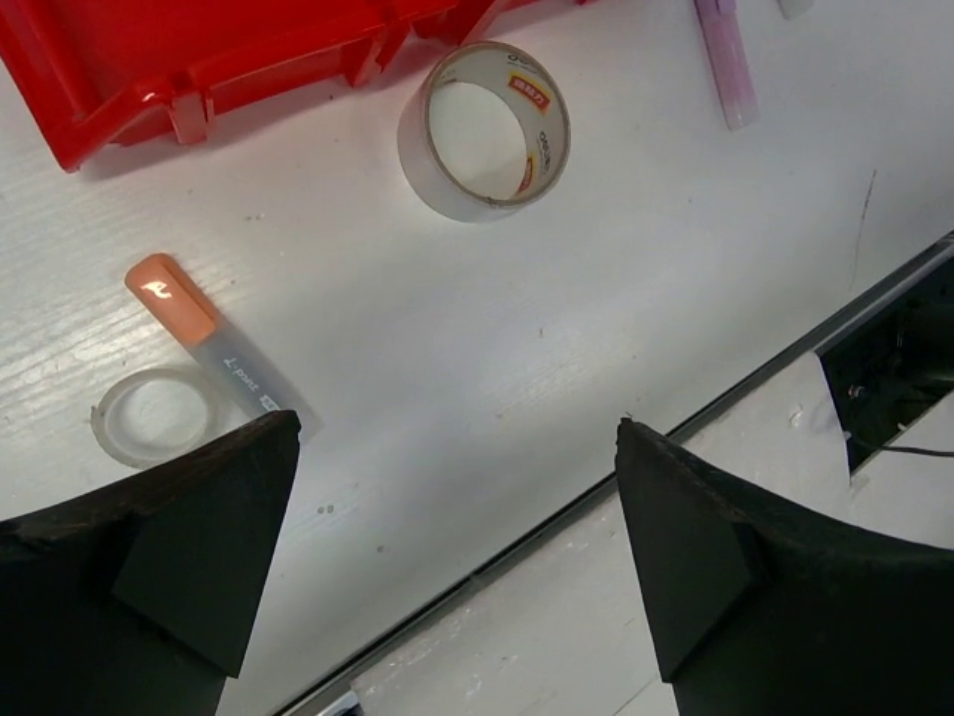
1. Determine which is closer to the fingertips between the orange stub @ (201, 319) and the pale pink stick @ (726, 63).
the orange stub
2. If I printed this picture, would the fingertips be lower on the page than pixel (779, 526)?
no
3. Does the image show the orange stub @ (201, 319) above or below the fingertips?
above
